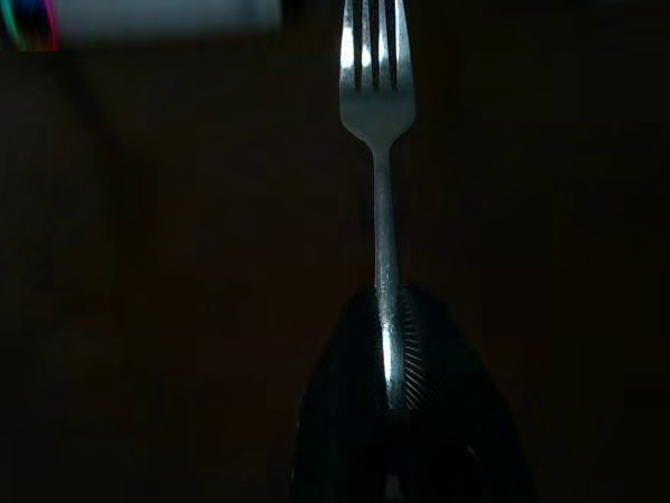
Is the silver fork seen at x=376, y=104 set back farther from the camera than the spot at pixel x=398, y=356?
Yes
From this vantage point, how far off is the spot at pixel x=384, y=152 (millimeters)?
Roughly 118 mm.
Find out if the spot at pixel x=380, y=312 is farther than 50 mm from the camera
Yes
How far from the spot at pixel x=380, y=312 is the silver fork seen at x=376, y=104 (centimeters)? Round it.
Best guess: 6 cm.
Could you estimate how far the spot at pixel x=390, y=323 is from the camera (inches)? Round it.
Its depth is about 3 in.
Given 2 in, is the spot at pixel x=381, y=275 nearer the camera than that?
No
